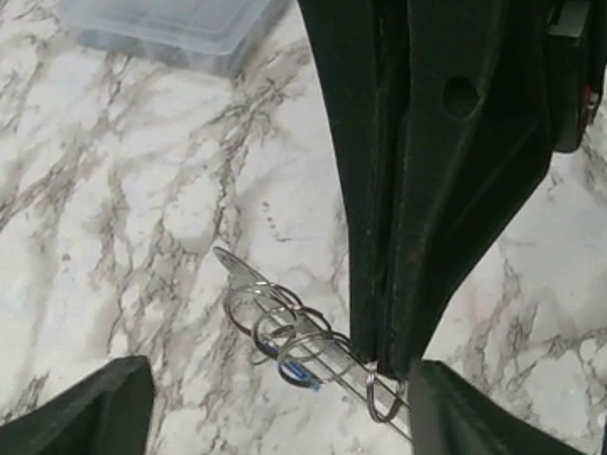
How far off is the surface at 190,389 from whoever took this picture? Answer: Measured from the camera, the surface at 190,389 is 45.1 cm away.
Looking at this photo, is the surface at 394,124 farther from the camera than the surface at 27,51? (Y/N) Answer: N.
camera-to-surface at 311,408 minus camera-to-surface at 481,169? Answer: Behind the surface at 481,169, at a greater camera distance, sits the surface at 311,408, by 25.3 cm.
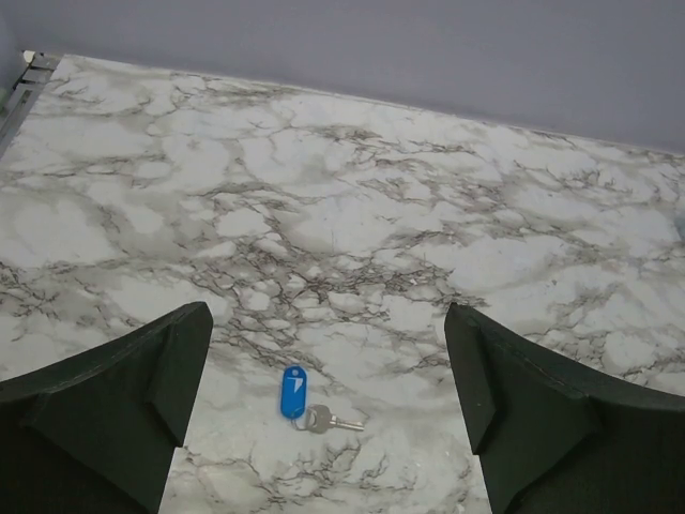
How far off is the surface at 558,256 from whoever took this picture? Answer: Measured from the camera, the surface at 558,256 is 53.8 cm away.
Looking at this photo, is the surface at 592,337 farther from the camera than the surface at 358,425? (Y/N) Answer: Y.
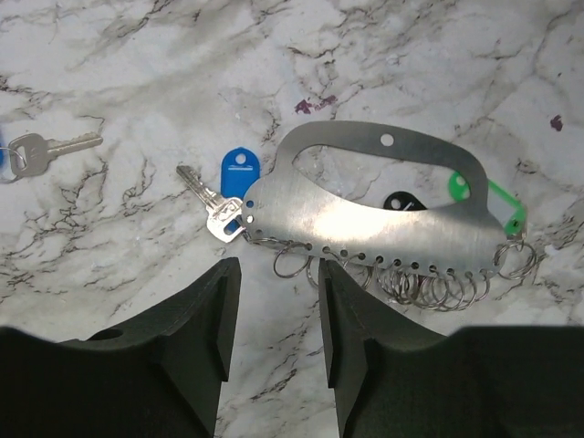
How far off is the surface at 451,191 from whoever took this picture? Answer: Measured from the camera, the surface at 451,191 is 20.9 cm away.
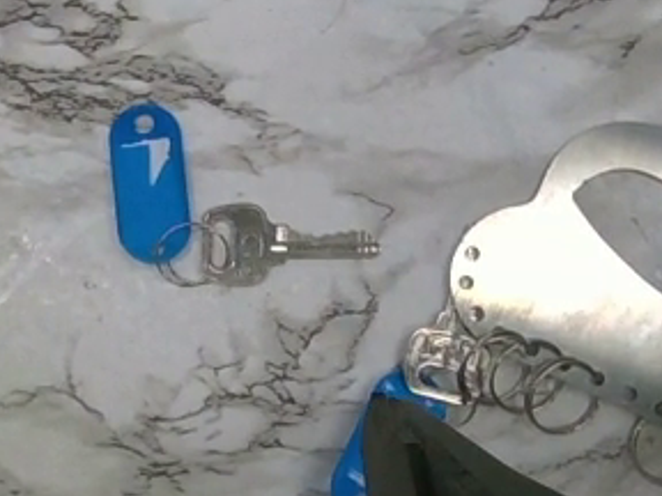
How far off is the surface at 375,279 from whoever took this picture? Answer: Measured from the camera, the surface at 375,279 is 27.2 cm away.
